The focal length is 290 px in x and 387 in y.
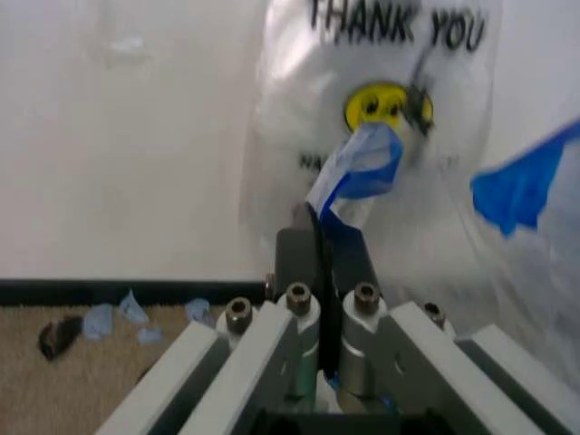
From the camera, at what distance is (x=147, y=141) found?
0.433 metres

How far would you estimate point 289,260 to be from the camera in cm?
10.7

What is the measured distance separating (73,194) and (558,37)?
2.578 ft

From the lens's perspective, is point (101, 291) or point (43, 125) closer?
point (43, 125)

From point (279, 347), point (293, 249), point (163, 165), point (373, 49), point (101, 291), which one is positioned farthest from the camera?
point (101, 291)

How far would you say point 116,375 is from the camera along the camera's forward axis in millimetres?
496

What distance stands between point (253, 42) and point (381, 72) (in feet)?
0.558

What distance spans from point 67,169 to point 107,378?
26.4cm

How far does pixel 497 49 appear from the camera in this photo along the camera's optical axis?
17.85 inches

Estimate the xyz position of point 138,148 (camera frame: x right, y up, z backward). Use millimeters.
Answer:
(-224, 79, -436)

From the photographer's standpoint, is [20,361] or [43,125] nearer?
[43,125]

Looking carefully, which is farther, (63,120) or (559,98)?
(559,98)

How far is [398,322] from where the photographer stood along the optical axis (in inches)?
2.91

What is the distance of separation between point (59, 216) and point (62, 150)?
0.095m

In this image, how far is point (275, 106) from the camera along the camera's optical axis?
14.40 inches

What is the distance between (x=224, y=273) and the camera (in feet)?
1.914

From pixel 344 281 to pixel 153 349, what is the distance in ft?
1.762

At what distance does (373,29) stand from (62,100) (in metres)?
0.409

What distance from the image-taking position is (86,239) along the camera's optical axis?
1.624 ft

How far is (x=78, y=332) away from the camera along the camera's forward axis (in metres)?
0.524

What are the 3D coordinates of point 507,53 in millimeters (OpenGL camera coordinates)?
(346, 197, -460)

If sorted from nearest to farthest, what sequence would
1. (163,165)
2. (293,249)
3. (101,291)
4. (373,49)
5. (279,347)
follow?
(279,347) < (293,249) < (373,49) < (163,165) < (101,291)

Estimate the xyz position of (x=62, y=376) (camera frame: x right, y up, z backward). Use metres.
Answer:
(-0.374, -0.195, -0.479)
